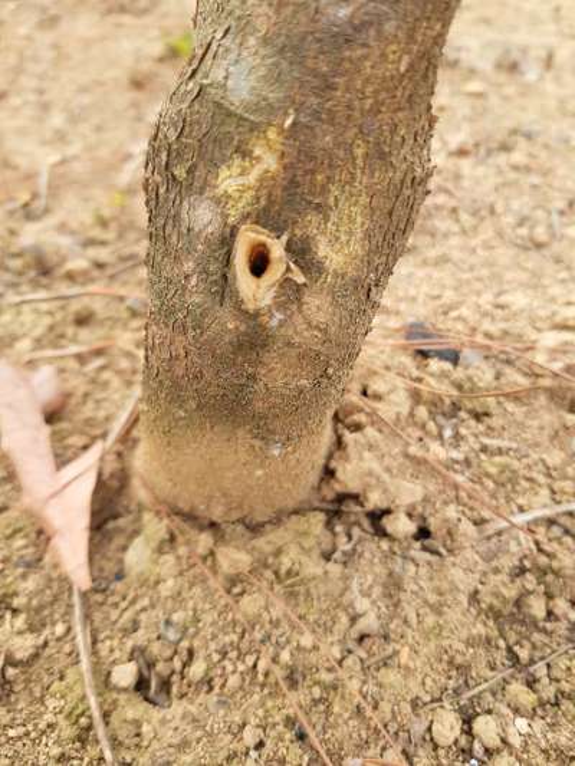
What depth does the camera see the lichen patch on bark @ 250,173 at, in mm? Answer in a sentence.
It's about 313 mm away.
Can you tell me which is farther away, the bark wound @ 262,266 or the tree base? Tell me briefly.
The tree base.
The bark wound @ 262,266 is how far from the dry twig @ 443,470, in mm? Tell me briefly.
About 155 mm, straight-line.
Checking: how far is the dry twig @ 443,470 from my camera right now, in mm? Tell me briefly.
440 mm from the camera.
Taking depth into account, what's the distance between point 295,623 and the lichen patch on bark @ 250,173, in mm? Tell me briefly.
176 mm
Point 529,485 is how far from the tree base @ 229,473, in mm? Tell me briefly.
Close to 128 mm.
